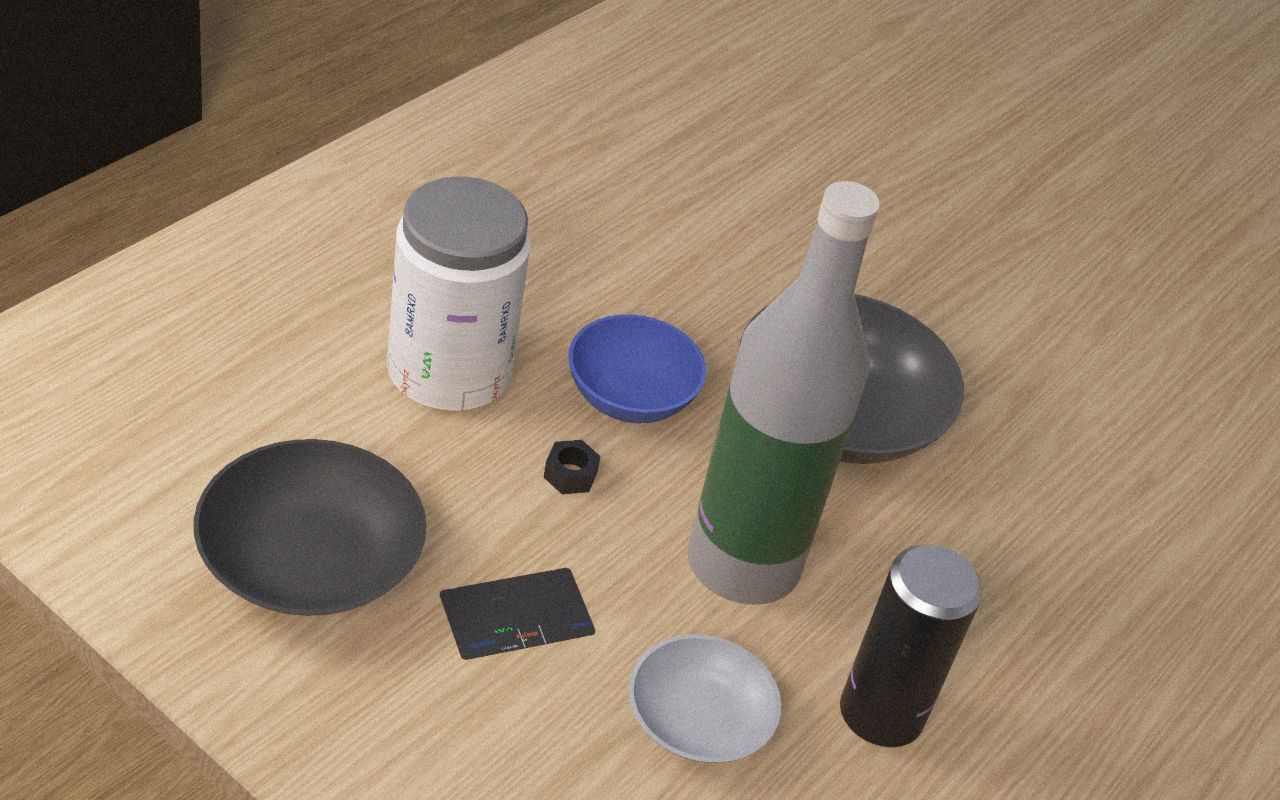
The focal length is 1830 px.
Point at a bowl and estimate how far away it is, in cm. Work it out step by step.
Position in the image: (309, 527)
Edge pixels: (194, 527), (425, 527)
Apparent span = 425 - 194 = 231 px
Actual span ~ 13.9 cm
Distance = focal length * actual span / apparent span = 1830 * 13.9 / 231 = 110.1 cm
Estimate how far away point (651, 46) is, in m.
1.583
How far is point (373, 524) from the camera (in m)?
1.152
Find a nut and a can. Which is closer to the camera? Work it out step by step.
Nut: pixel (573, 457), depth ~ 121.9 cm
Can: pixel (910, 644), depth ~ 102.7 cm
Compare the depths: 102.7 < 121.9
Closer: can
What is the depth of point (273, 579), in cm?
111.4
